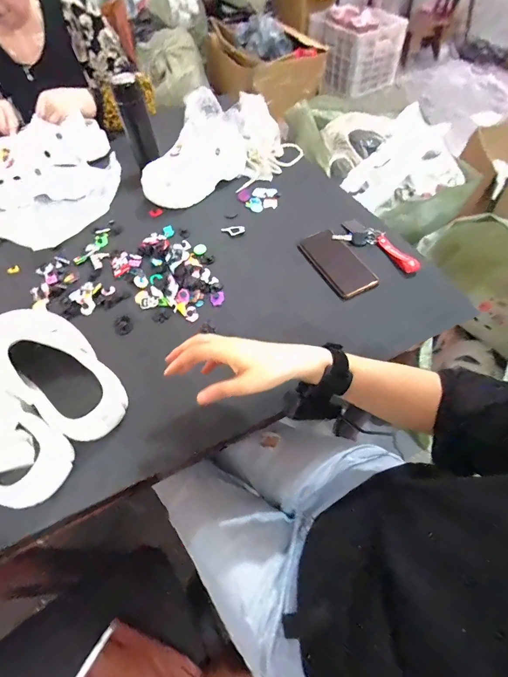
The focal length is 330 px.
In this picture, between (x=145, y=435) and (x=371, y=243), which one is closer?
(x=145, y=435)

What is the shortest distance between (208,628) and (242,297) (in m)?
0.618

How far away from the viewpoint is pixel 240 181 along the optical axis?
75.6cm

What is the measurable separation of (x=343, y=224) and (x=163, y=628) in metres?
0.815

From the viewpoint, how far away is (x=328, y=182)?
0.671 m

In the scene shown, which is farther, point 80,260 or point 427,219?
point 427,219

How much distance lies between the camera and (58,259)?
2.169ft

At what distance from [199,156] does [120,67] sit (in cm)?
50.4

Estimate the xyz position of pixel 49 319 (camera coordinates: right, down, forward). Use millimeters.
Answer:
(-306, -28, 493)

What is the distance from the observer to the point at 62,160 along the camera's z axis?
0.764 metres

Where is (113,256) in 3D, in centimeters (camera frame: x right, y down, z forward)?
(-27.8, -16.3, 65.3)

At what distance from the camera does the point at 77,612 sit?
732mm

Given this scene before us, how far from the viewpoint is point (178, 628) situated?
59.3 centimetres

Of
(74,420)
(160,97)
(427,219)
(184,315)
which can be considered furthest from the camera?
(160,97)

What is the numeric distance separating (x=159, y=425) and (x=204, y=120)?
847mm

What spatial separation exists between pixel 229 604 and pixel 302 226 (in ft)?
2.169

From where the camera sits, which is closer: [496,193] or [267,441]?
[267,441]

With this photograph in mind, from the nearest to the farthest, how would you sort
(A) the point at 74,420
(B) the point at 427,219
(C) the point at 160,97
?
(A) the point at 74,420
(B) the point at 427,219
(C) the point at 160,97

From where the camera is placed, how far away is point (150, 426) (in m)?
0.478

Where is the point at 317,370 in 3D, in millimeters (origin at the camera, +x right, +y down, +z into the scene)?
(71, 37, 372)

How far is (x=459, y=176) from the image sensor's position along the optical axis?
856 mm

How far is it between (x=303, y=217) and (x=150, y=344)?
1.307 feet

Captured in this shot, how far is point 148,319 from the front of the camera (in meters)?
0.564
